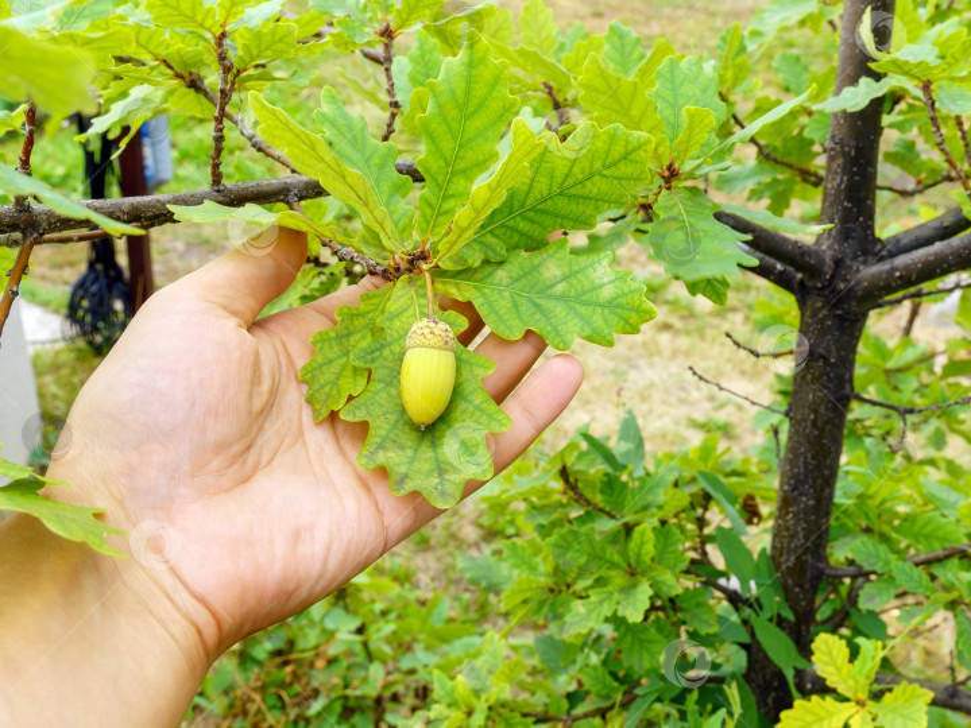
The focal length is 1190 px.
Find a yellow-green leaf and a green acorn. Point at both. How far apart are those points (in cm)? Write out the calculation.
Yellow-green leaf: at (552, 295), depth ≈ 36.7 cm
Green acorn: at (428, 371), depth ≈ 35.4 cm
Offset in the image plane ≈ 4.3 cm
Depth offset = 36.7 - 35.4 = 1.3 cm
Total distance = √(offset in the image plane² + depth offset²) = √(4.3² + 1.3²) = 4.5 cm
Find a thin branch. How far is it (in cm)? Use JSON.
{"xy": [221, 108], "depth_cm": 38.2}
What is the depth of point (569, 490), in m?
0.516
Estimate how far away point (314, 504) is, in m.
0.419
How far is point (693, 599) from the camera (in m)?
0.499
